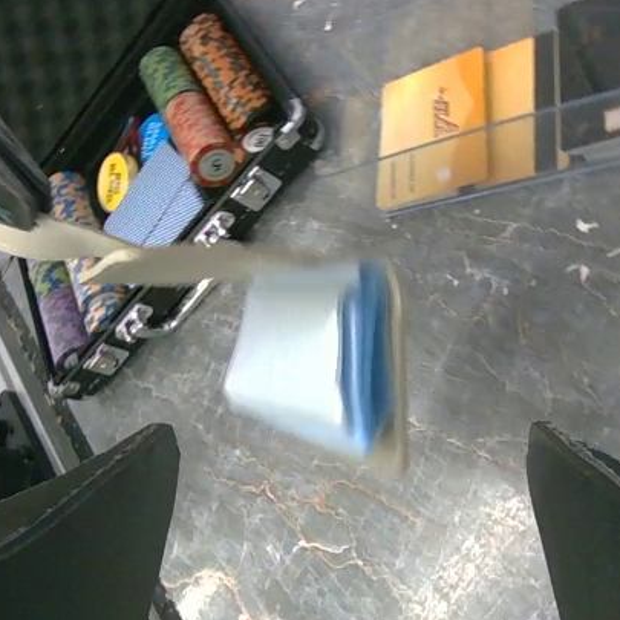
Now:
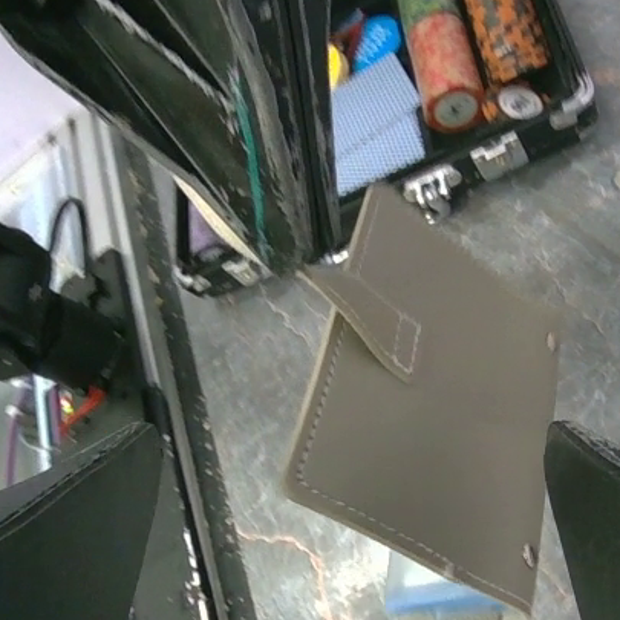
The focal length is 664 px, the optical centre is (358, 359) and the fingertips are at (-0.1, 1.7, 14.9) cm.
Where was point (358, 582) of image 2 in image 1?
[265, 583]
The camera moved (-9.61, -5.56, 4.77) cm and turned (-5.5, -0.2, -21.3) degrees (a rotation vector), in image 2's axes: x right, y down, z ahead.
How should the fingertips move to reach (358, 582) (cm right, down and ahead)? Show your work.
Match in image 1: (265, 583)
Lens distortion: small
Corrected for the turn = (265, 583) rotated by (5.5, 0.2, 21.3) degrees = (208, 468)
Shift in x = 208 - 358 = -150 px
Pixels from centre = 208 - 358 = -150 px
Depth = (focal length * move right - pixels from centre * move ahead) / shift = (664 * (-9.61) - (-150) * 4.77) / (-150) = (-6381.04 - (-715.5)) / (-150) = -5665.54 / (-150) = 37.8 cm
Right of the camera = (x - centre x) * depth / focal length = (358 - 358) * 37.8 / 664 = 0.0 cm
Down from the camera = (y - centre y) * depth / focal length = (582 - 359) * 37.8 / 664 = 12.7 cm
From the fingertips = (right, down, depth) - fingertips = (0.0, 12.7, 37.8) - (-0.1, 1.7, 14.9) = (0.1, 11.0, 22.9) cm
Would closing now pinch that exact spot? no
